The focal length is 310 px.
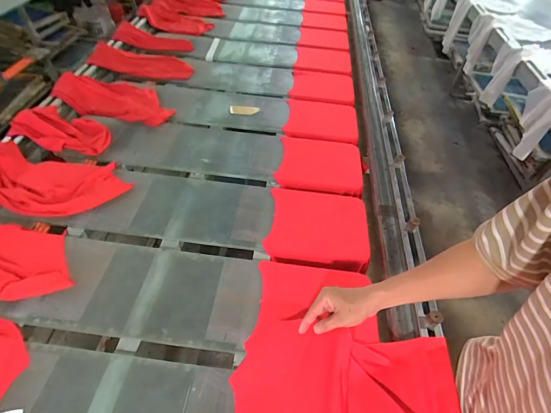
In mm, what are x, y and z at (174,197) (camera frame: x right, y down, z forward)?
(-264, -23, 816)

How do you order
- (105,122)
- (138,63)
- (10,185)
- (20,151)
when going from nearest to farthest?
(10,185), (20,151), (105,122), (138,63)

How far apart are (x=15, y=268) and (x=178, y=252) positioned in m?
0.333

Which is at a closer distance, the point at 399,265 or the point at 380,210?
the point at 399,265

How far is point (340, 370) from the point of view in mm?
570

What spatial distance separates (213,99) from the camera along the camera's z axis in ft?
3.631

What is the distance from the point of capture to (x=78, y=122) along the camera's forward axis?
3.178 ft

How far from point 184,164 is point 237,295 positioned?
431 millimetres

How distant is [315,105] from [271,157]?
1.089 feet

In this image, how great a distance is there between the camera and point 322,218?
2.659 ft

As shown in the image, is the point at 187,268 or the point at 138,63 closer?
the point at 187,268

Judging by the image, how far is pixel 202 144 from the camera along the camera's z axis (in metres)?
0.958

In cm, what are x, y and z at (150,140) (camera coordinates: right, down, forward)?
(-38.4, -20.4, 95.9)

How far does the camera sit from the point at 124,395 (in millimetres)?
526

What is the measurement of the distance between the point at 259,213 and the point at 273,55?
2.805 ft

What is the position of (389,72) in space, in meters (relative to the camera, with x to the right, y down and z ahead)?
(0.951, -1.113, 2.602)

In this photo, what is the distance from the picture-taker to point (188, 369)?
1.851 feet

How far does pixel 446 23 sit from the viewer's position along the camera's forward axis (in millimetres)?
2329

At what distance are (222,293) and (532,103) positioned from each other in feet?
4.668

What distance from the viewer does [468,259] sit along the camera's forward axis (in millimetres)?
468

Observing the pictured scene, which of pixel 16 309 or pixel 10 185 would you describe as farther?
pixel 10 185

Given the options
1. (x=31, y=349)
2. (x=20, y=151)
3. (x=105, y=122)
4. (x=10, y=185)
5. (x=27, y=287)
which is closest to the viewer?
(x=31, y=349)

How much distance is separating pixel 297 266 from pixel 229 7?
1538 millimetres
